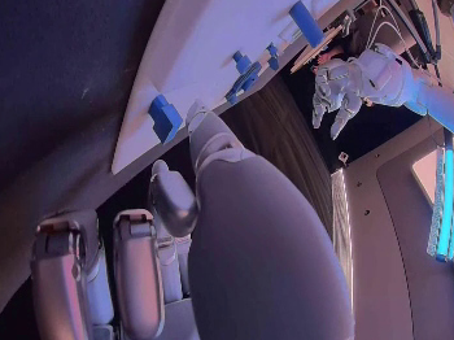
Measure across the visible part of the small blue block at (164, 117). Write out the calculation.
Actual span ~ 2.1 cm
Edges: (153, 126), (175, 110)
Span in the image = sqrt((175 - 153)**2 + (126 - 110)**2) = 27 px
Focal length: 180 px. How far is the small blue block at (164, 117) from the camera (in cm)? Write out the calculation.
Distance from the camera = focal length * actual span / span in the image = 180 * 2.1 / 27 = 14.0 cm
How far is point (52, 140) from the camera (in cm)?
7.6
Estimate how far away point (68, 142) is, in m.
0.09
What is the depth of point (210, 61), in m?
0.12
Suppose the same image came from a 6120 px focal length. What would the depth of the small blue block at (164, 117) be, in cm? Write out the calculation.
Distance from the camera = focal length * actual span / span in the image = 6120 * 2.1 / 27 = 476.0 cm
